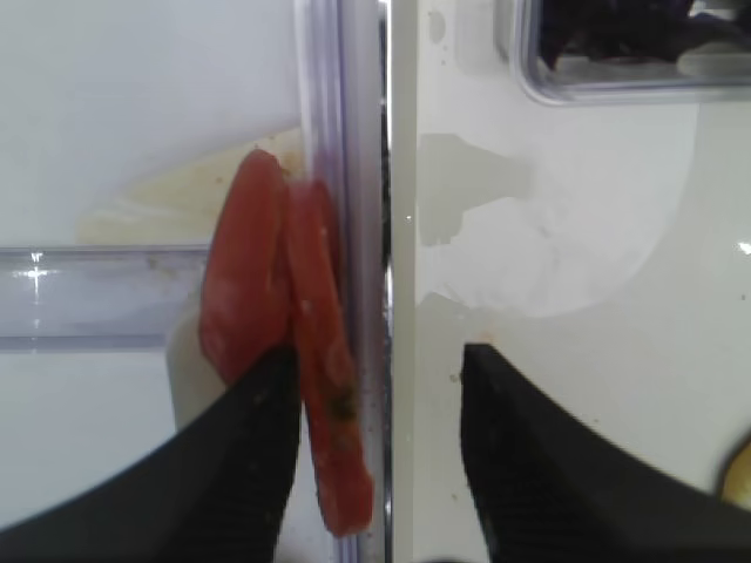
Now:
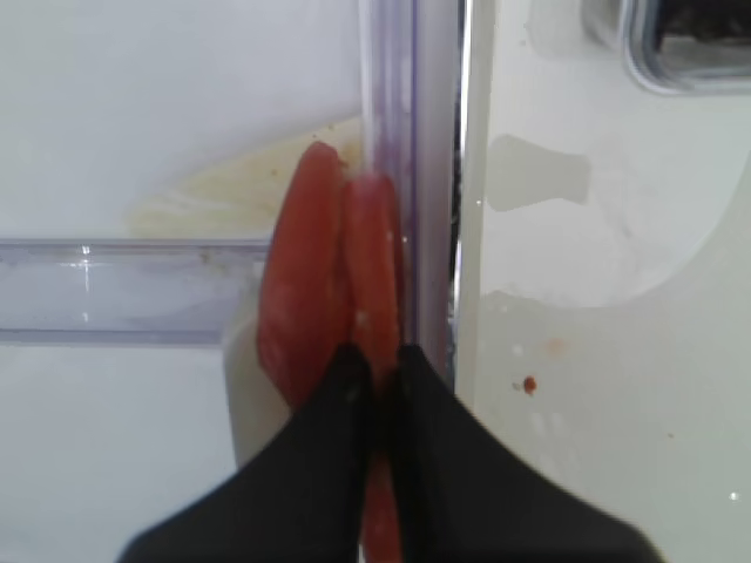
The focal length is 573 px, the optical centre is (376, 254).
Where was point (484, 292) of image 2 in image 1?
[418, 296]
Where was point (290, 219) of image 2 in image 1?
[228, 218]
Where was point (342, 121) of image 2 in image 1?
[281, 132]
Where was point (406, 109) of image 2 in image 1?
[339, 122]
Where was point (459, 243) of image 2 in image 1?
[391, 242]
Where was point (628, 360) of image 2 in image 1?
[550, 351]
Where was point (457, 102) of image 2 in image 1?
[382, 114]
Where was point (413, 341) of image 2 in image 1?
[354, 339]
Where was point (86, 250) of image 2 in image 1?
[35, 257]
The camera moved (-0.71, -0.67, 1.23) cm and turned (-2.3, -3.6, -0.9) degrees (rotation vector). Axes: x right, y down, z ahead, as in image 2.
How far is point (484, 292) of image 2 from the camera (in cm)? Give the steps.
Match in image 1: (418, 296)
Lens distortion: small
With the camera's turn undone = (418, 296) rotated by (2.3, 3.6, 0.9) degrees = (454, 274)
Disparity in x = 454 - 484 = -30 px
Pixels from centre = 454 - 376 = 78 px
Depth = (focal length * move right - pixels from centre * move ahead) / disparity = (573 * (-0.71) - 78 * 1.23) / (-30) = (-406.83 - 95.94) / (-30) = -502.77 / (-30) = 16.8 cm
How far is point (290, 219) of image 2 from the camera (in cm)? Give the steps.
Match in image 1: (228, 218)
Lens distortion: small
With the camera's turn undone = (228, 218) rotated by (2.3, 3.6, 0.9) degrees = (266, 193)
Disparity in y = 193 - 219 = -26 px
Pixels from centre = 193 - 254 = -61 px
Depth = (focal length * move down - pixels from centre * move ahead) / disparity = (573 * (-0.67) - (-61) * 1.23) / (-26) = (-383.91 - (-75.03)) / (-26) = -308.88 / (-26) = 11.9 cm
